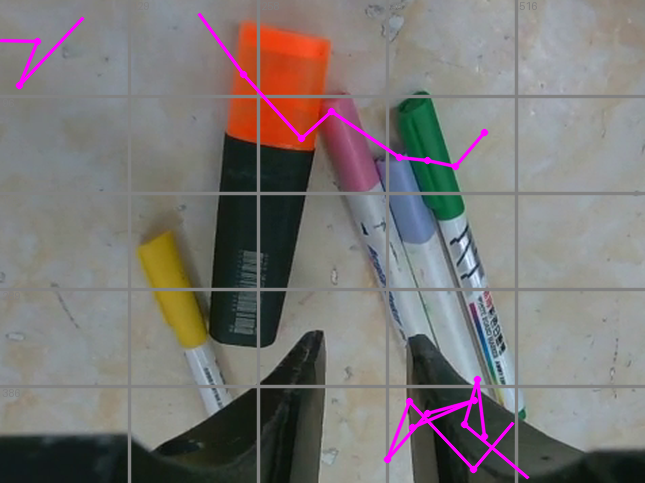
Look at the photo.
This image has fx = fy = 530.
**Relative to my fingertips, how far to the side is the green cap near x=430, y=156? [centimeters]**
right by 1.9

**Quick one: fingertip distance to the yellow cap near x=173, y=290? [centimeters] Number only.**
7.4

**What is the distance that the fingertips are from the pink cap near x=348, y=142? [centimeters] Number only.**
6.5

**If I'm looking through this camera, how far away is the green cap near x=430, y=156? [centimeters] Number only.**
17.0

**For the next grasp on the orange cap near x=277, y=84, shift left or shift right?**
left

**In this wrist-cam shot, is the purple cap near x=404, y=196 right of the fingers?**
Yep.

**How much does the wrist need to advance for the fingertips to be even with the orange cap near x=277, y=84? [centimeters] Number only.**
5.8

